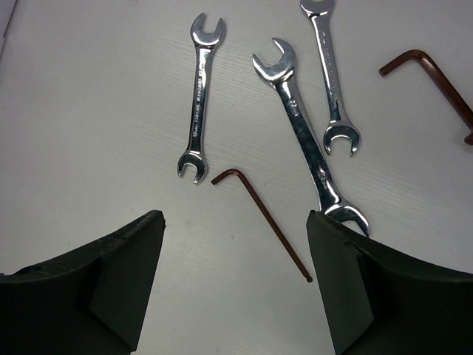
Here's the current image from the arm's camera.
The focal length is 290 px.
<question>Turn the picture a full 360 degrees. Is the red-brown hex key located at [232, 171] now to the right or left of the silver wrench located at [341, 123]?</question>
<answer>Left.</answer>
<question>If a tag for the gripper must sit beside it facing the silver wrench located at [341, 123], should it go on the gripper's right or left side?</question>
<answer>Right.</answer>
<question>If pixel rows were numbered from the bottom of the photo upward, which of the small wrench located at [279, 75] or the red-brown hex key located at [232, 171] would sit on a higher-numbered row?</question>
<answer>The small wrench.</answer>
<question>Looking from the bottom of the picture upward, is the small wrench located at [279, 75] seen later than the red-brown hex key located at [232, 171]?</question>
<answer>Yes.</answer>
